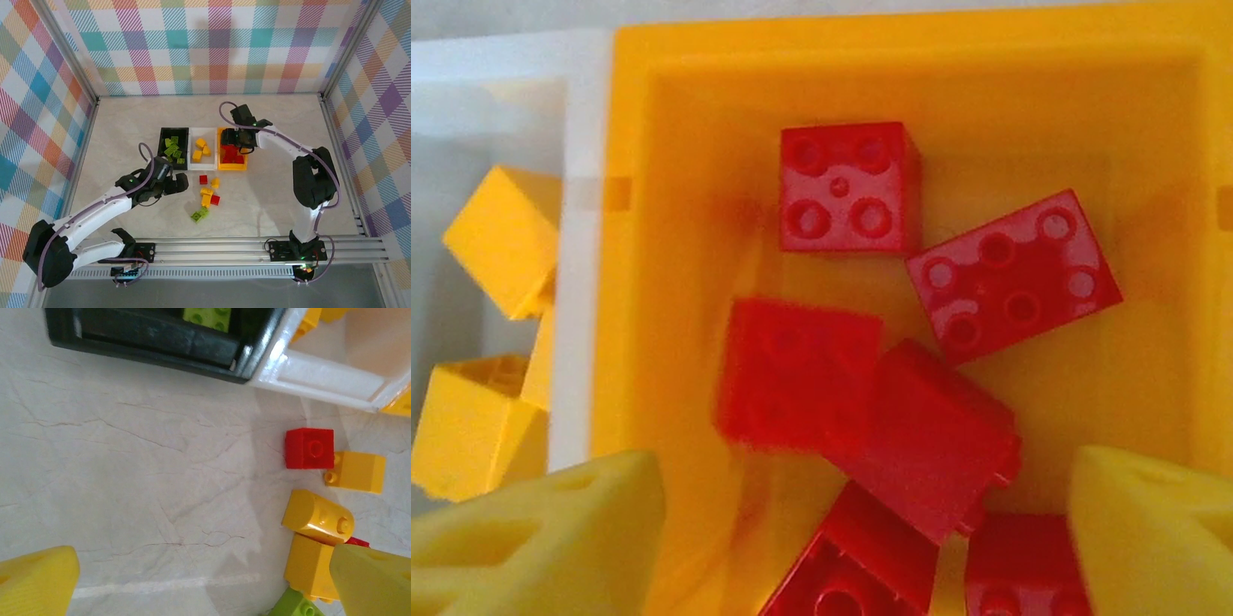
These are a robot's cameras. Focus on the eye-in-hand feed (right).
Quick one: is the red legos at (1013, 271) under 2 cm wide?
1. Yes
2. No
2
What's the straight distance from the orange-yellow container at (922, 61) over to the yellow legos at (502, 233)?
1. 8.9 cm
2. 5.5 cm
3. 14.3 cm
3
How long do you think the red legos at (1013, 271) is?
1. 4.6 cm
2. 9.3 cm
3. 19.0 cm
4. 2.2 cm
1
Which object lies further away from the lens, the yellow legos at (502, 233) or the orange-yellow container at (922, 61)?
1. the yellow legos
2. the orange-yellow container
1
